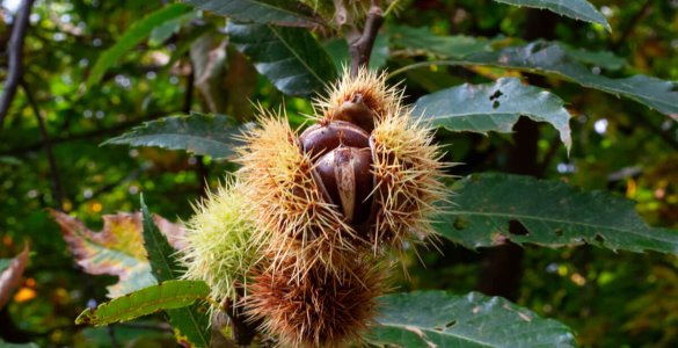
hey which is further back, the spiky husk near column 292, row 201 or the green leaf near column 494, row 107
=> The green leaf.
